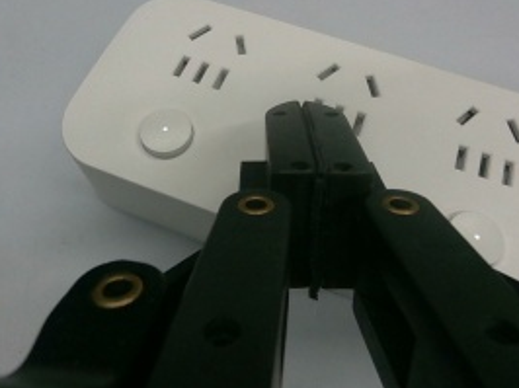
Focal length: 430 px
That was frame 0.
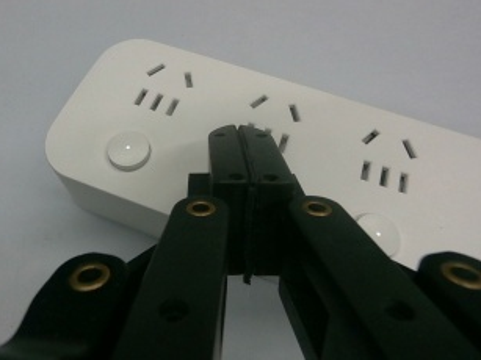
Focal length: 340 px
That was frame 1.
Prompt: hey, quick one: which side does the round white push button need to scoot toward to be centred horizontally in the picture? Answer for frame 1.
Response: right

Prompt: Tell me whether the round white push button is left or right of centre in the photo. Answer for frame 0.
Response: left

